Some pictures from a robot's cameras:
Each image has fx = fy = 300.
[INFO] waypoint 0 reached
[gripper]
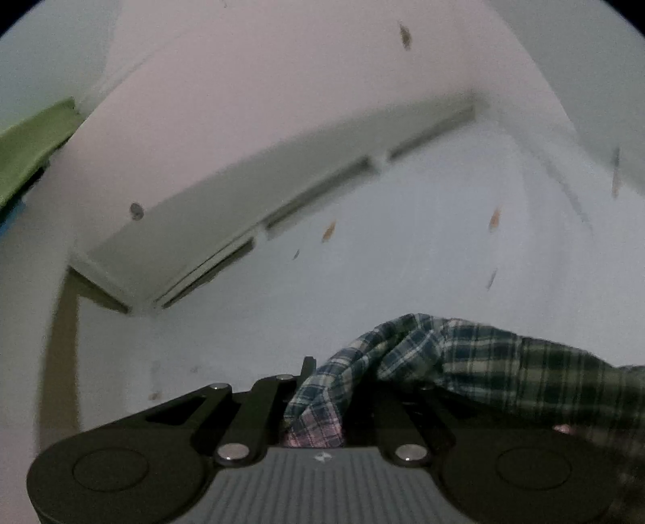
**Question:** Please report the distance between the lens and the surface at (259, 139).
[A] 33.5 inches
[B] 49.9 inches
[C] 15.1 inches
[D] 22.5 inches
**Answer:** A

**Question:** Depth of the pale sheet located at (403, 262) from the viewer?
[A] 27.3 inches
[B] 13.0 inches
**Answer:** A

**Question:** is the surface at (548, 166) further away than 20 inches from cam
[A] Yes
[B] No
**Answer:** A

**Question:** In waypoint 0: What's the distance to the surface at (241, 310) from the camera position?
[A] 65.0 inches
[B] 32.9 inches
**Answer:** B

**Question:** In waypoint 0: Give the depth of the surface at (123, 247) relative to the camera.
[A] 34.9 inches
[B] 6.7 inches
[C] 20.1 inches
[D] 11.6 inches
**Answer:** A

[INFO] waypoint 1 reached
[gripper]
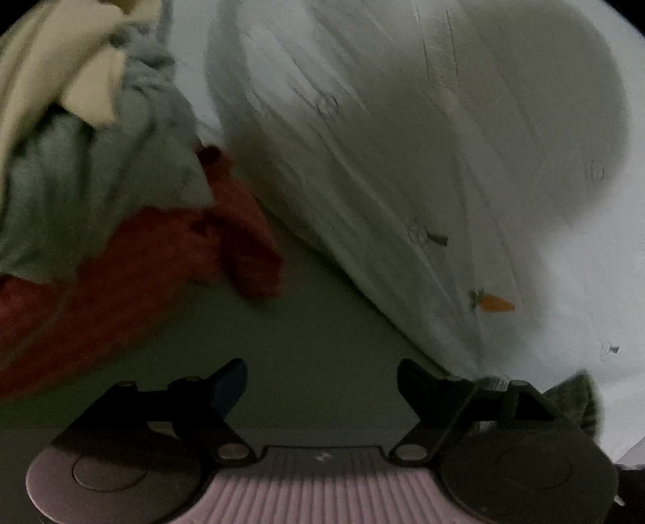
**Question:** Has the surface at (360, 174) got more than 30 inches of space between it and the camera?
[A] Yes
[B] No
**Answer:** B

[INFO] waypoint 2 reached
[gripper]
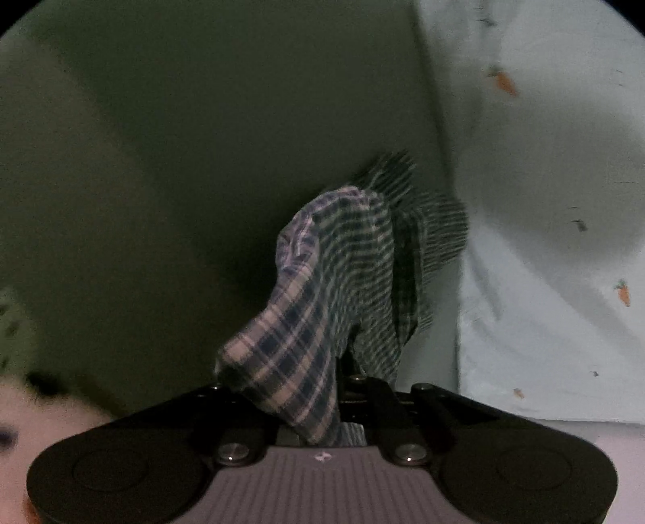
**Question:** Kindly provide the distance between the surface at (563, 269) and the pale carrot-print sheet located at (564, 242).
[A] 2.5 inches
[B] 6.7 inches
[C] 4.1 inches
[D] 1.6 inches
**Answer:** A

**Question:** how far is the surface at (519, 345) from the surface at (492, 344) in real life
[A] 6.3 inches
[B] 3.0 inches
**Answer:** B

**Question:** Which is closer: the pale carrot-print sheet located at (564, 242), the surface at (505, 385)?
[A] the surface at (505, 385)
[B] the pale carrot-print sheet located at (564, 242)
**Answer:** B

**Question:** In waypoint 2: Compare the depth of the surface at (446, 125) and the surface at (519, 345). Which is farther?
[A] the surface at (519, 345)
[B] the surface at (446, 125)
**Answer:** A

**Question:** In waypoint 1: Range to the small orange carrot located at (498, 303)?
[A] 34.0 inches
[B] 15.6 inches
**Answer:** B

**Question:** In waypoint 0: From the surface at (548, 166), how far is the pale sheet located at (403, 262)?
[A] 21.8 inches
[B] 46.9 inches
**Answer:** A

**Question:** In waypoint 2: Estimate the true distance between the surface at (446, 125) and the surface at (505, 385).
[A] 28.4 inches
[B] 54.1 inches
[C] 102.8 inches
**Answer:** A

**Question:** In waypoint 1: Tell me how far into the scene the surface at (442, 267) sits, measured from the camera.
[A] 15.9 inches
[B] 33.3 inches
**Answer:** A

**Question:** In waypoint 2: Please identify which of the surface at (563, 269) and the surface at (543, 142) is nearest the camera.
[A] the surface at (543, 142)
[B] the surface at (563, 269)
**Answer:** A

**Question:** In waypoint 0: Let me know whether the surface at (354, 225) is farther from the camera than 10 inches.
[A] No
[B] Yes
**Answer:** B

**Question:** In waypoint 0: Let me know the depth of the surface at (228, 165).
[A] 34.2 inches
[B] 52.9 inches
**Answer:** A

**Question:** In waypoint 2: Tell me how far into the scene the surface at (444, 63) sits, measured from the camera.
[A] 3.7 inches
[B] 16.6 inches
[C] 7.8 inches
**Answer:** B

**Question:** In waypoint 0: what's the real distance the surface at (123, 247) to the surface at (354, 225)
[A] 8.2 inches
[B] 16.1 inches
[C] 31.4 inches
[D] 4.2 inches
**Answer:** C

